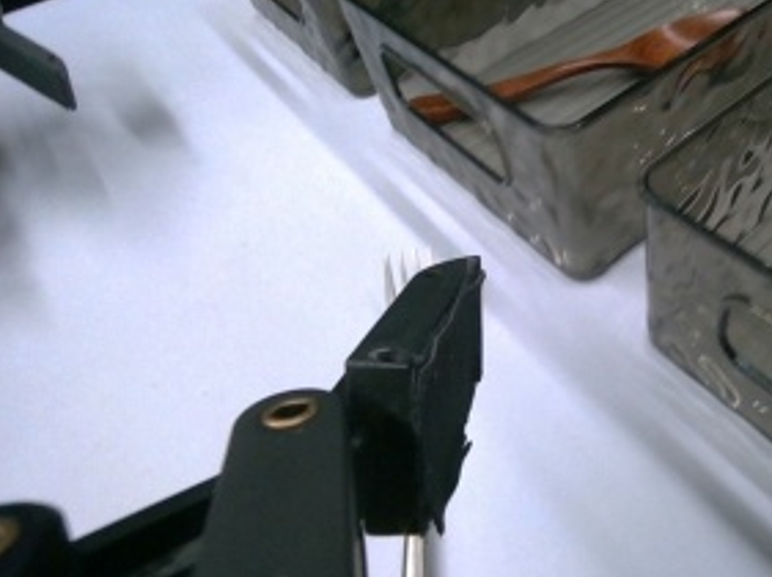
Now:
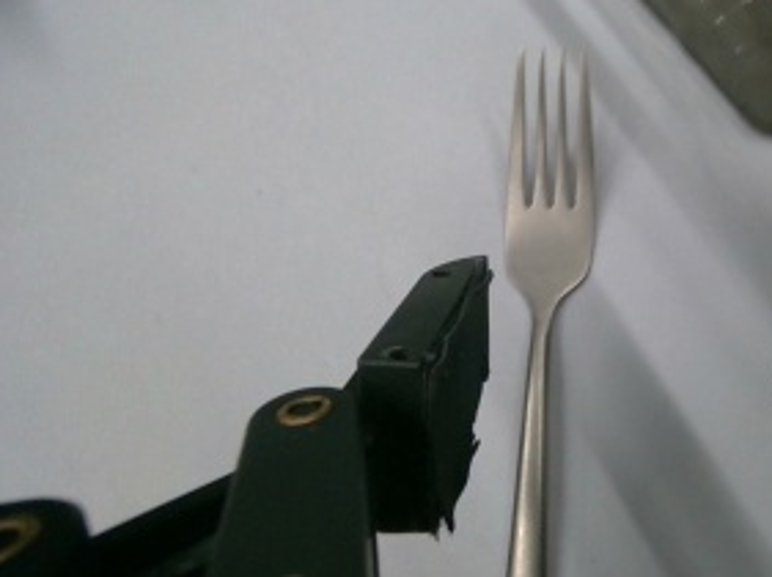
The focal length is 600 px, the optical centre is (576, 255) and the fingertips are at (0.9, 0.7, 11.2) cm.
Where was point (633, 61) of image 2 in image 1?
[481, 248]
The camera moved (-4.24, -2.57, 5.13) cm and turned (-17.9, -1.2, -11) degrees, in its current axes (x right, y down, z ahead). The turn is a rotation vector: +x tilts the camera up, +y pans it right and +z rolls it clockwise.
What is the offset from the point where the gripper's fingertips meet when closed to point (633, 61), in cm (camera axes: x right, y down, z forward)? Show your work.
Same point in image 1: (481, 248)
Lens distortion: small
With the camera's turn undone = (481, 248) rotated by (17.9, 1.2, 11) degrees = (511, 37)
Parallax in x = 511 - 633 = -122 px
Pixels from centre = 511 - 576 = -65 px
Depth = (focal length * move right - pixels from centre * move ahead) / parallax = (600 * (-4.24) - (-65) * 5.13) / (-122) = (-2544 - (-333.45)) / (-122) = -2210.55 / (-122) = 18.1 cm
Right of the camera = (x - centre x) * depth / focal length = (633 - 576) * 18.1 / 600 = 1.7 cm
Down from the camera = (y - centre y) * depth / focal length = (61 - 255) * 18.1 / 600 = -5.9 cm
From the fingertips = (right, down, depth) - fingertips = (1.7, -5.9, 18.1) - (0.9, 0.7, 11.2) = (0.8, -6.6, 6.9) cm
Between the fingers? no
